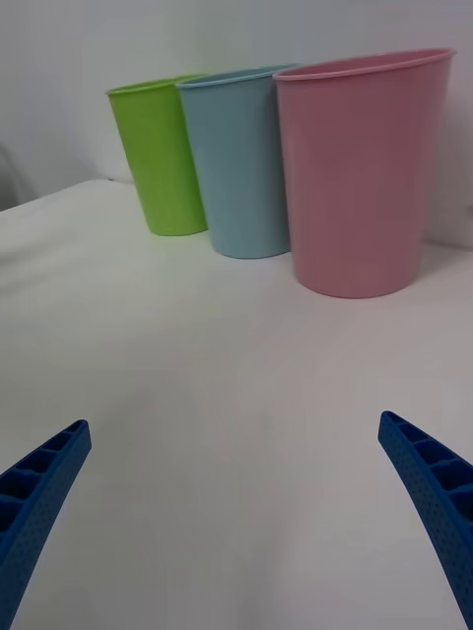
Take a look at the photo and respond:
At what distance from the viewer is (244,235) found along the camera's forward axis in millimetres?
530

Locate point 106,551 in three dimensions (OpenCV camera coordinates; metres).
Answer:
(-0.080, 0.150, 0.245)

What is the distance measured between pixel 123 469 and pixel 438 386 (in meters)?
0.260

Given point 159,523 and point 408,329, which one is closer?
point 159,523

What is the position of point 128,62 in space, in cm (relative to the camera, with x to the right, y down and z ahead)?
(-20.5, -50.5, 75.5)

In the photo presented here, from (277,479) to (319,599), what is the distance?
0.075 meters

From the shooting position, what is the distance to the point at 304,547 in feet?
0.758

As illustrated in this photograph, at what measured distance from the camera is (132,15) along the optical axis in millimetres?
682

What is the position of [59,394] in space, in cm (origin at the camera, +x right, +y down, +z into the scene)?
(-16.7, 7.4, 37.4)

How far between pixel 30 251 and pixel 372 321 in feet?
1.987

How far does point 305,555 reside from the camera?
0.744ft

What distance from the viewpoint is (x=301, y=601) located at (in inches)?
8.20

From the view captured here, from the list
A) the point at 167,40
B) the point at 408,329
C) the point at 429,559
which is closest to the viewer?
the point at 429,559

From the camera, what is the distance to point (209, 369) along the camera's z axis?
0.373 metres

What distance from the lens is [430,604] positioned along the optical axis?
20.0 centimetres

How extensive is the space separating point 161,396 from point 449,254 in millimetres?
395

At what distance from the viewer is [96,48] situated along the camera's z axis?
804mm

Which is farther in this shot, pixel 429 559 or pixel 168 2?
pixel 168 2

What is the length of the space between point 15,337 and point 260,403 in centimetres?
32.5

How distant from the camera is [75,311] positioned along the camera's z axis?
1.636 ft

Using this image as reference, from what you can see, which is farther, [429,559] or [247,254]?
[247,254]

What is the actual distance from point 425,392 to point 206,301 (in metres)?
0.261

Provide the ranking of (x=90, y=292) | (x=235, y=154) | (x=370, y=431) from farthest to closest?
(x=90, y=292), (x=235, y=154), (x=370, y=431)
